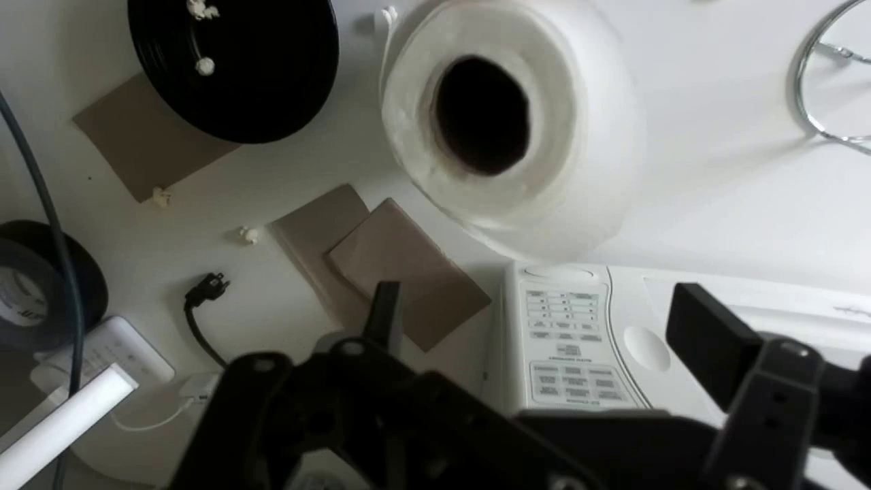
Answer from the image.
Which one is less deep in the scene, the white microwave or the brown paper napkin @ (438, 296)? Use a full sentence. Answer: Of the two, the white microwave and the brown paper napkin @ (438, 296), the one nearest the camera is the white microwave.
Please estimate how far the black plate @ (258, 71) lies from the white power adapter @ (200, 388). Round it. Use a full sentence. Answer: From the black plate @ (258, 71) to the white power adapter @ (200, 388) it is 16 inches.
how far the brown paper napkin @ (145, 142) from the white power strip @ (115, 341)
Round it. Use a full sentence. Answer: The straight-line distance between the brown paper napkin @ (145, 142) and the white power strip @ (115, 341) is 10 inches.
